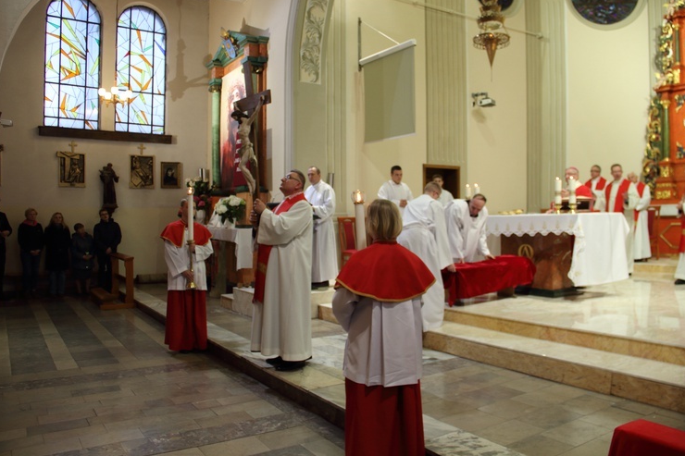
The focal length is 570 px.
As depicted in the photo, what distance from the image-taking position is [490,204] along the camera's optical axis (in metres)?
12.0

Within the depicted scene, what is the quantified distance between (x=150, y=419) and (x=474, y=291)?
3894 mm

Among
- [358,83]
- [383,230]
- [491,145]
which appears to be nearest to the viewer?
[383,230]

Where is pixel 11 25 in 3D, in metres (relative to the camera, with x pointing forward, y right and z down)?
(6.61, -3.87, -2.37)

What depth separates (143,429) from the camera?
149 inches

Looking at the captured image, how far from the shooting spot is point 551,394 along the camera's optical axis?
13.7 ft

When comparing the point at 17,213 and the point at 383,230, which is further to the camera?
the point at 17,213

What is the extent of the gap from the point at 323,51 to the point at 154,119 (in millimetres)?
4893

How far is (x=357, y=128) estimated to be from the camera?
33.5ft

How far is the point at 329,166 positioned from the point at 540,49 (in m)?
6.21

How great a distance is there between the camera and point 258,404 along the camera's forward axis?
14.3 feet

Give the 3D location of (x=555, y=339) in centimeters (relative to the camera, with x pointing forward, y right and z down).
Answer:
(519, 196, 103)

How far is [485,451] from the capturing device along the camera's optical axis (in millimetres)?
3010

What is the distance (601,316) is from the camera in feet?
18.7

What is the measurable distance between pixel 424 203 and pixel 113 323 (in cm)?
463

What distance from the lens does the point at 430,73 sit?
36.2 feet

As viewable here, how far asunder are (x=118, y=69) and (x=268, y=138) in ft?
15.2

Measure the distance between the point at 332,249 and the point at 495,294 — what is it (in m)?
2.29

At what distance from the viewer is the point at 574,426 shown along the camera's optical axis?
3527mm

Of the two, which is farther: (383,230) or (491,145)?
(491,145)

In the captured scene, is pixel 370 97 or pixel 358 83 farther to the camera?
pixel 358 83

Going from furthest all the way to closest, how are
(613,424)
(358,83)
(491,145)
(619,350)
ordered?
1. (491,145)
2. (358,83)
3. (619,350)
4. (613,424)

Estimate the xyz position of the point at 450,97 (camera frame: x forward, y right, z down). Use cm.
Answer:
(1130, 215, -261)
